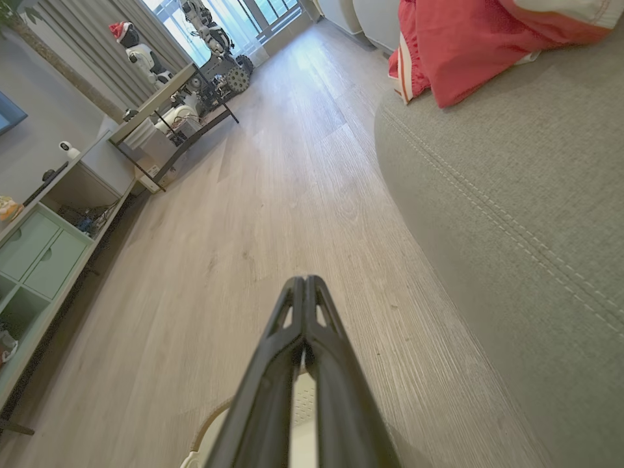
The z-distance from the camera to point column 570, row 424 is 18.4 cm.
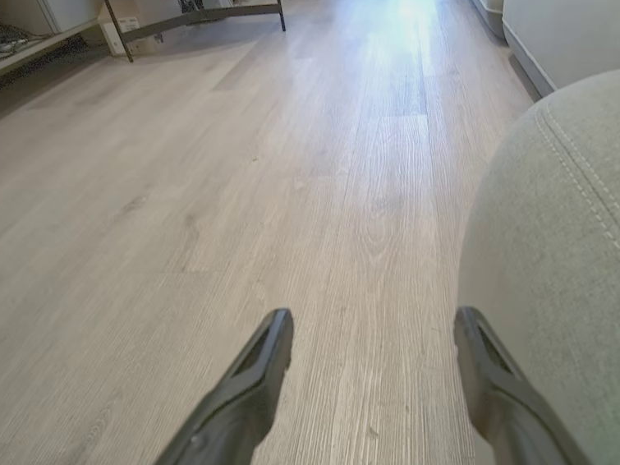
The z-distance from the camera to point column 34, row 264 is 85.2 cm.
